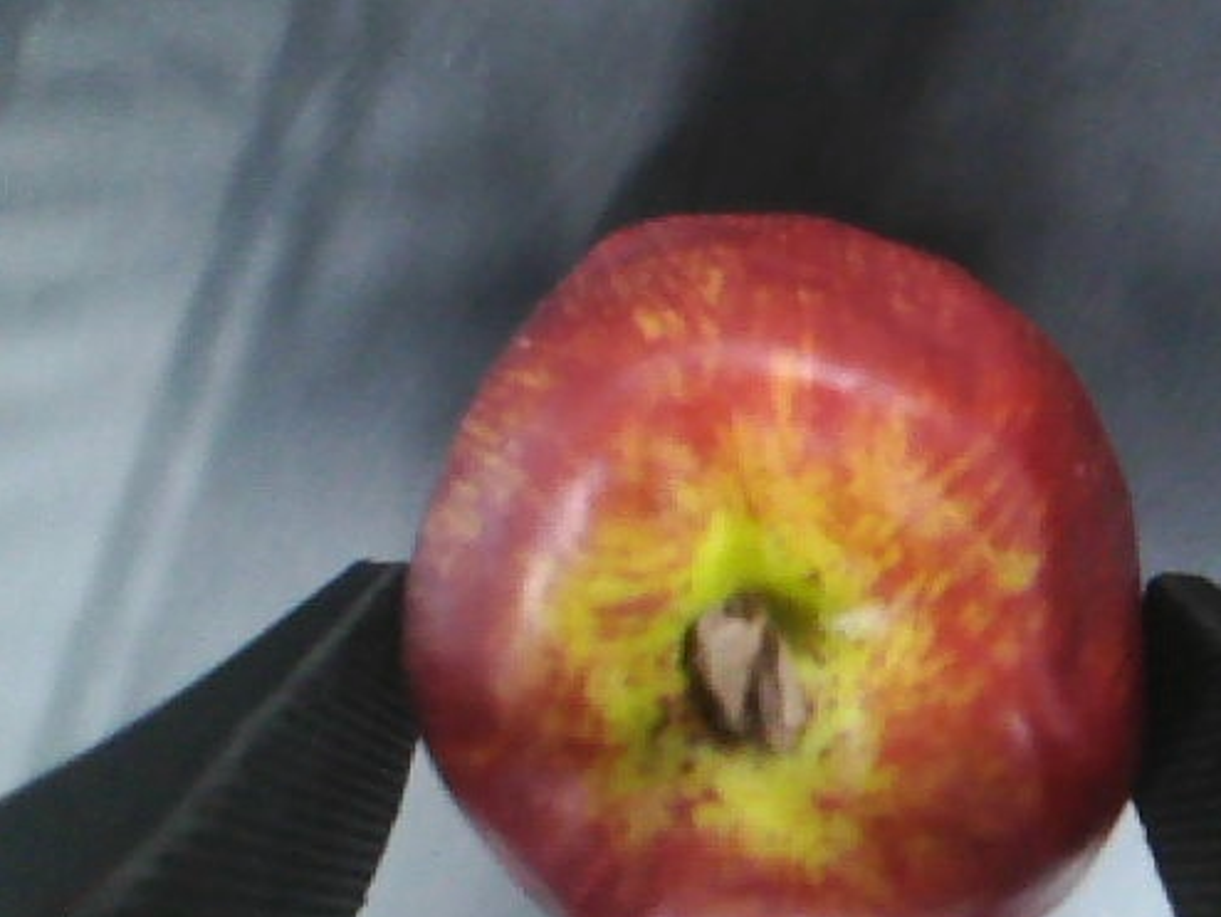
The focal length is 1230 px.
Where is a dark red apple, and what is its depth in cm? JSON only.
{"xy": [772, 591], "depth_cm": 9.1}
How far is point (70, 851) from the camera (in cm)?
7.4
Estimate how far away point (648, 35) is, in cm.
16.0
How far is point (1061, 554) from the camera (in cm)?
9.7
